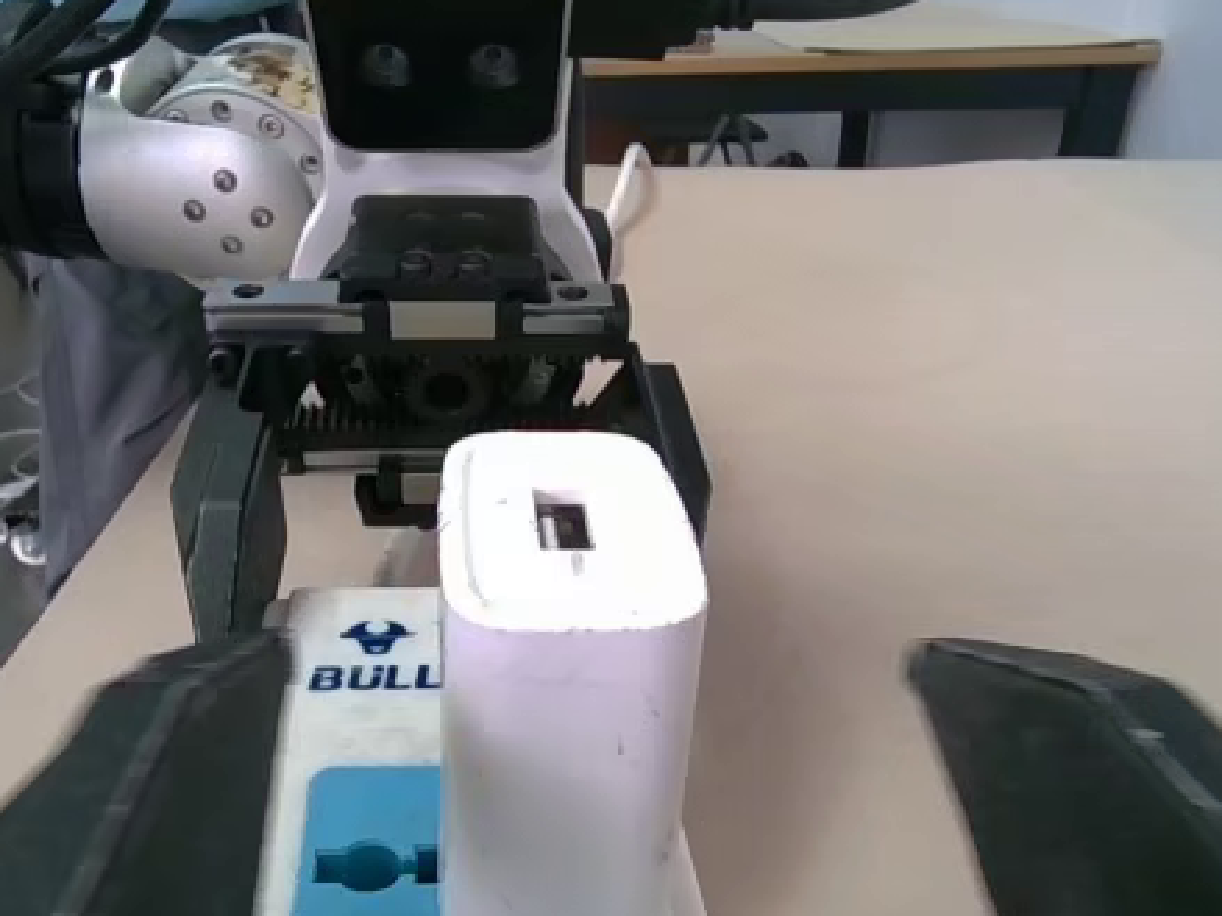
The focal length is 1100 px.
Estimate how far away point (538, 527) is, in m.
0.105
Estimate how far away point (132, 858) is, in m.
0.063
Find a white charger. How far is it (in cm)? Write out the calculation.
Position in the image: (574, 588)
Endpoints: (443, 716), (691, 716)
Apparent span = 691 − 443 = 248 px
Physical span ≈ 2.3 cm
Distance from the camera = focal length × physical span ÷ apparent span = 1100 × 2.3 ÷ 248 = 10.2 cm
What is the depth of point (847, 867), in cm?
16.9
